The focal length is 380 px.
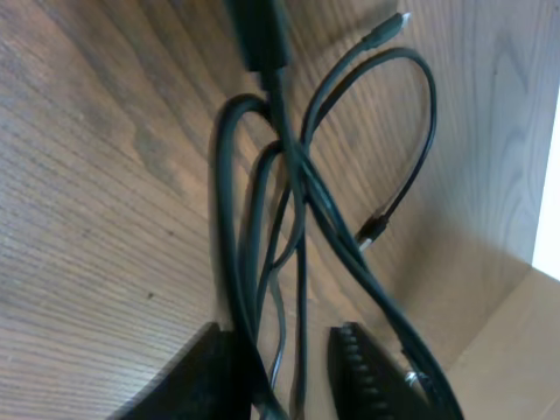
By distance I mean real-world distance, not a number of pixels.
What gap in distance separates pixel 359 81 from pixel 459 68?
0.345 feet

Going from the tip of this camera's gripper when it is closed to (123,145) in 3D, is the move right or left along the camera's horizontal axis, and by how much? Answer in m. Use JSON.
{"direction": "left", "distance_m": 0.063}

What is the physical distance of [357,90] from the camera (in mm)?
219

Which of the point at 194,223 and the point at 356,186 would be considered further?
the point at 356,186

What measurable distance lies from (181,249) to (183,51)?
0.096 m

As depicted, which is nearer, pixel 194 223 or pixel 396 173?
pixel 194 223

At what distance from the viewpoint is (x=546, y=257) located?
751 mm

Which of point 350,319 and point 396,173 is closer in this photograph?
point 396,173

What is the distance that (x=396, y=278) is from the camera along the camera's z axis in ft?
1.274

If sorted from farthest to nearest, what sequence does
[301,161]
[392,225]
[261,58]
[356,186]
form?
[392,225] → [356,186] → [301,161] → [261,58]

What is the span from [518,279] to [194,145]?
85.2 centimetres

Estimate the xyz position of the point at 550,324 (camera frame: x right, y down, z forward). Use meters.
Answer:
(0.547, 0.233, 0.751)

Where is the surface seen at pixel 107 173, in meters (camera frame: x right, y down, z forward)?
(-0.070, -0.015, 0.154)

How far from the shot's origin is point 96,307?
182mm

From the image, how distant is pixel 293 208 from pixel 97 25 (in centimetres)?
14.0

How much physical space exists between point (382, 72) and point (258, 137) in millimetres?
91

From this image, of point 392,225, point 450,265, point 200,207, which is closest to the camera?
point 200,207

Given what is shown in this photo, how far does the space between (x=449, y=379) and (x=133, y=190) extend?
2.749 ft

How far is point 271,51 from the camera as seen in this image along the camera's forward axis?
17.0 centimetres

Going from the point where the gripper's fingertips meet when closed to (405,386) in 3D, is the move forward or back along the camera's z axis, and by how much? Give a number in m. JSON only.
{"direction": "back", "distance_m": 0.032}

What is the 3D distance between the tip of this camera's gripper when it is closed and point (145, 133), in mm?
105

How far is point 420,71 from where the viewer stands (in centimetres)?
24.7

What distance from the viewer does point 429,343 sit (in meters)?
0.604

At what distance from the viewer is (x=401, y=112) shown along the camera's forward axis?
25.6 cm

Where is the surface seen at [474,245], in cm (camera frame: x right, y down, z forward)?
(25.9, 4.8, 50.0)

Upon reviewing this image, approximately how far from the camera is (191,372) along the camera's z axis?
68 millimetres

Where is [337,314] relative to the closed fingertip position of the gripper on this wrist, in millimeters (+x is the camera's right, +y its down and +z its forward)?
(52, 62, 251)
